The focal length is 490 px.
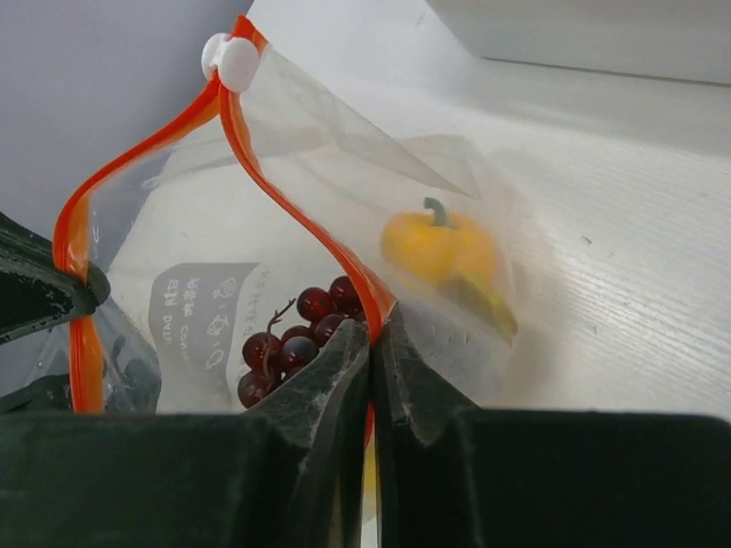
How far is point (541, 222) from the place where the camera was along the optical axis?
35.4 centimetres

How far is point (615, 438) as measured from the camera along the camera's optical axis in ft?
0.106

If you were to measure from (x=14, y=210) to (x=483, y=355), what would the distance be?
56.5 cm

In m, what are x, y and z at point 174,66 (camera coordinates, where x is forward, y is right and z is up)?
(0.624, -0.241, 0.262)

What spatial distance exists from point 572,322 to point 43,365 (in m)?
0.681

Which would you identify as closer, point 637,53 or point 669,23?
point 669,23

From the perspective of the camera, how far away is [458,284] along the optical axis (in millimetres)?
332

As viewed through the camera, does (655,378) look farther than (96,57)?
No

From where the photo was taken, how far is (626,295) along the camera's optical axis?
313mm

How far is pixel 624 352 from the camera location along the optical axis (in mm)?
306

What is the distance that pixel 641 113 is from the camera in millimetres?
334

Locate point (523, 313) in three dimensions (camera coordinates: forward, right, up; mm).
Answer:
(347, 113, -28)

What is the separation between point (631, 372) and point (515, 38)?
9.58 inches

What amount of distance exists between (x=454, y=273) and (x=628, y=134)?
15.7cm

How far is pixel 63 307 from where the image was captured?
18.1 cm

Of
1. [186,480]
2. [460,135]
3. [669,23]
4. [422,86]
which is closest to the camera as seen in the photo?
[186,480]

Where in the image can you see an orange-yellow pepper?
[434, 246]

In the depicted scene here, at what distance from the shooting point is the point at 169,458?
32mm
